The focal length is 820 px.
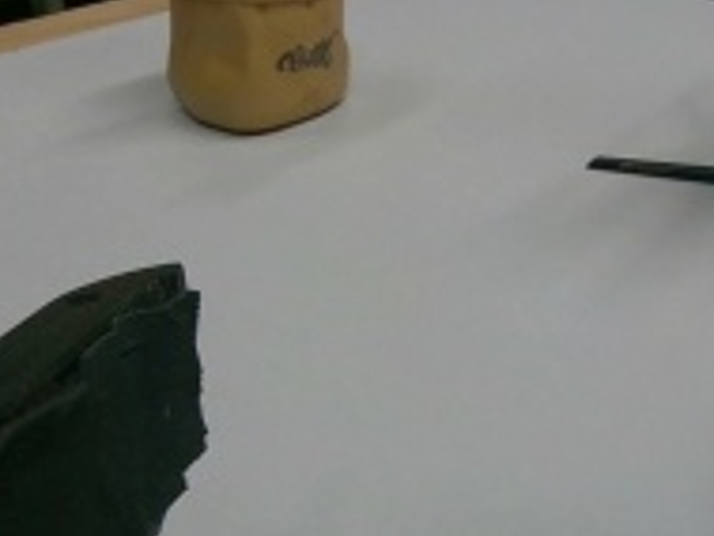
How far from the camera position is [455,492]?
0.214 m

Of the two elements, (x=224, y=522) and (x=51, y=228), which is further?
(x=51, y=228)

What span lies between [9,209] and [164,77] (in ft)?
0.461

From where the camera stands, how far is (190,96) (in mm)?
394

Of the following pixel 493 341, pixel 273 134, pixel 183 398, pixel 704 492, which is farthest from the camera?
pixel 273 134

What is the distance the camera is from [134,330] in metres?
0.084

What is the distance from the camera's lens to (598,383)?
246mm

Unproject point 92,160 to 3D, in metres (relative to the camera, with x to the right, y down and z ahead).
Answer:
(-0.109, -0.046, 0.376)

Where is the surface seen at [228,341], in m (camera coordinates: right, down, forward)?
(-0.038, 0.023, 0.269)

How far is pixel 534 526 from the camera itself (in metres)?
0.203

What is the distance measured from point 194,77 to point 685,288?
23.5cm

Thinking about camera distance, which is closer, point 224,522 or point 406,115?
point 224,522

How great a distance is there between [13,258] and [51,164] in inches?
2.92

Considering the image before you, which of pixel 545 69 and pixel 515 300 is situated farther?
pixel 545 69

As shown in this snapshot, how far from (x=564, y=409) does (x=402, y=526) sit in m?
0.063

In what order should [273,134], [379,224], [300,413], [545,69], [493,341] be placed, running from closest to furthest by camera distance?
[300,413]
[493,341]
[379,224]
[273,134]
[545,69]

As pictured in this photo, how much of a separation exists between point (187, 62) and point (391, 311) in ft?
0.577

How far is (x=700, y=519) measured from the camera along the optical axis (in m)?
0.201

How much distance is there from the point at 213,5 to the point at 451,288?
0.560ft

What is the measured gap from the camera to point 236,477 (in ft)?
0.731

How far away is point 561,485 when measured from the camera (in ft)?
0.702

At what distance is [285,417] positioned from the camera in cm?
24.0

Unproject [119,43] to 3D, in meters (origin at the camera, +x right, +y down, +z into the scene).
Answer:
(-0.130, -0.127, 0.498)
